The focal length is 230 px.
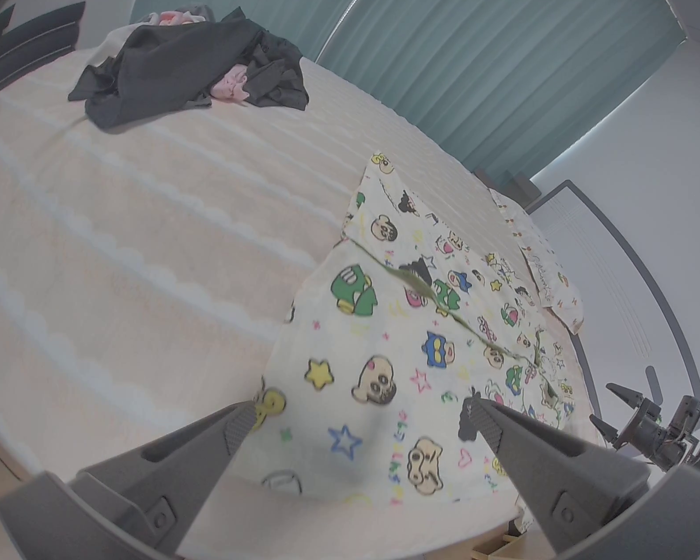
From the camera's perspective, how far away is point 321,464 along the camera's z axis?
0.12 meters

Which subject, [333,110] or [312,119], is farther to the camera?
[333,110]

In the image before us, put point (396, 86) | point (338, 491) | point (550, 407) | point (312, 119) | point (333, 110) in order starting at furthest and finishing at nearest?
point (396, 86)
point (333, 110)
point (312, 119)
point (550, 407)
point (338, 491)

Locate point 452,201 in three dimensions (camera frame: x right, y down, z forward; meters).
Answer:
(0.278, -0.220, 0.579)

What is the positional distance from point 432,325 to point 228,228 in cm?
22.8

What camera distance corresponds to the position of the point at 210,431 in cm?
6.1

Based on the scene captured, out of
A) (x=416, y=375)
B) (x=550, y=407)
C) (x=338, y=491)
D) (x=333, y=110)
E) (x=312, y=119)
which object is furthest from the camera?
(x=333, y=110)

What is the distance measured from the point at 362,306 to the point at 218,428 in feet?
0.52

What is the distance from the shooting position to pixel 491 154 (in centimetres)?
134.6

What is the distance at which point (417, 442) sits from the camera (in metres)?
0.16

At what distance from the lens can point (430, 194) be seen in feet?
1.64

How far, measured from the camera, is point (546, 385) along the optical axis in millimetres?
309

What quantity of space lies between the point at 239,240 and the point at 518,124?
1.84m

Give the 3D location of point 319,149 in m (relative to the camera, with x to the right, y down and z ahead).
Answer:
(-0.052, -0.212, 0.345)

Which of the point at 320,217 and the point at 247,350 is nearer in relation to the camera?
the point at 247,350

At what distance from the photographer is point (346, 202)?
0.29 m

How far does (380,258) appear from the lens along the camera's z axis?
25.8cm

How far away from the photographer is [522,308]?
442 mm

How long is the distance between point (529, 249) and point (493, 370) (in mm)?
754

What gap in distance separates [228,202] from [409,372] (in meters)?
0.23

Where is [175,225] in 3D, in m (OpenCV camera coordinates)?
(-0.142, -0.045, 0.159)

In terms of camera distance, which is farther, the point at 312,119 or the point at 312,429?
the point at 312,119

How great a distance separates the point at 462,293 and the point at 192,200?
364mm
